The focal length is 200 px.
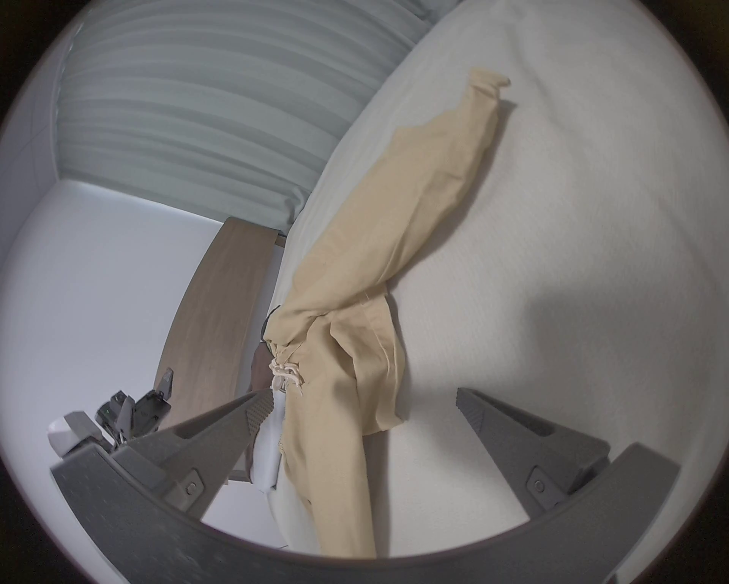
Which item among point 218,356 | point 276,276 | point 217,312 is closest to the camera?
point 218,356

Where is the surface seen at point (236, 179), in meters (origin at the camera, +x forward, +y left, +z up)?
(0.972, 0.780, 0.692)

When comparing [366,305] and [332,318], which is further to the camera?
[332,318]

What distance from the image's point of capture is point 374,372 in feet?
0.381

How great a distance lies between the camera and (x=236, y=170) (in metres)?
0.942

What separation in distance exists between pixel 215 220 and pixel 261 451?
1.463 m

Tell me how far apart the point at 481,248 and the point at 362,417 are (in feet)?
0.398

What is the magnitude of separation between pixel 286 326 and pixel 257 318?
91.3 centimetres

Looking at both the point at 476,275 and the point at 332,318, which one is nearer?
the point at 476,275

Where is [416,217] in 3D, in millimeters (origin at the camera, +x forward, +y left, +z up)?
(106, -30, 42)

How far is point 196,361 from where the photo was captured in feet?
2.342

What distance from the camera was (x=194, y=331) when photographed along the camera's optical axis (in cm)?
76.9

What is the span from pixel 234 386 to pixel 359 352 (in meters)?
0.952

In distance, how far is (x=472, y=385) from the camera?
0.083 m

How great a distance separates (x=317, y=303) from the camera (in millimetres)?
174

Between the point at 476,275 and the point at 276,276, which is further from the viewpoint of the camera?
the point at 276,276

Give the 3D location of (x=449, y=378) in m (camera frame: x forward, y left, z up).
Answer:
(0.095, -0.046, -0.046)

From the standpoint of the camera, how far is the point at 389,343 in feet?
0.423

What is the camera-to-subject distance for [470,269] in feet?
0.331

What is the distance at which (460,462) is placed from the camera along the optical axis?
0.237 feet

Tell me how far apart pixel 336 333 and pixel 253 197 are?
132.1 centimetres

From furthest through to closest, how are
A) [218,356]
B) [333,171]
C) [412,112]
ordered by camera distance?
1. [218,356]
2. [333,171]
3. [412,112]
